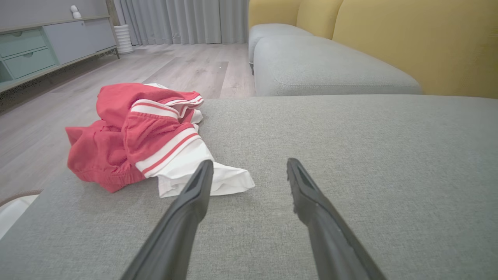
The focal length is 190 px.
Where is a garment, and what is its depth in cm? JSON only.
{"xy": [142, 144], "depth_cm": 19.4}
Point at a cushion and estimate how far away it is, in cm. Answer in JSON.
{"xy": [305, 65], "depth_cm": 72.1}
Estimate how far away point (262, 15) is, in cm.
252.1
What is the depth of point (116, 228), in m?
0.187
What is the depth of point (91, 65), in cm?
227.3
